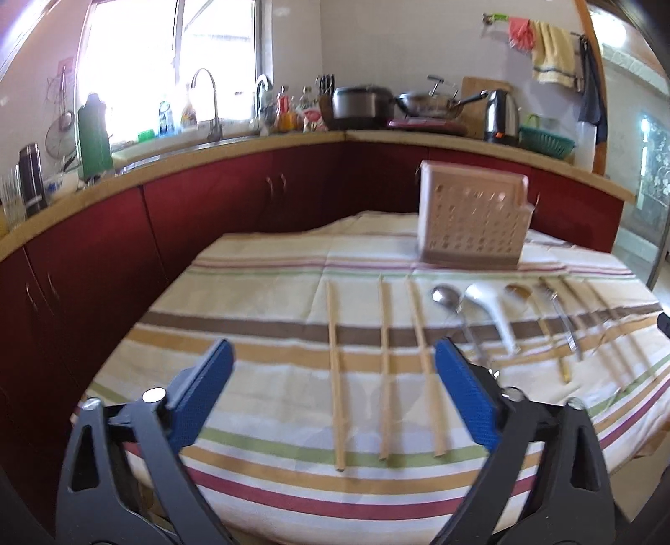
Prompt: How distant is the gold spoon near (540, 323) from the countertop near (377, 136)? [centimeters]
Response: 85.4 centimeters

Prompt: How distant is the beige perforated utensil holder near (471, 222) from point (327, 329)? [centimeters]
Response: 25.1 centimeters

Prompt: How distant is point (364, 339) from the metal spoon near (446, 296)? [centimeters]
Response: 12.2 centimeters

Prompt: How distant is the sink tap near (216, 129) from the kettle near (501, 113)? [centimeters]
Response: 115.6 centimeters

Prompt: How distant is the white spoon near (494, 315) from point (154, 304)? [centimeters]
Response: 45.4 centimeters

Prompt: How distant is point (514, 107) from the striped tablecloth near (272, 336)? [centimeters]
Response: 106.7 centimeters

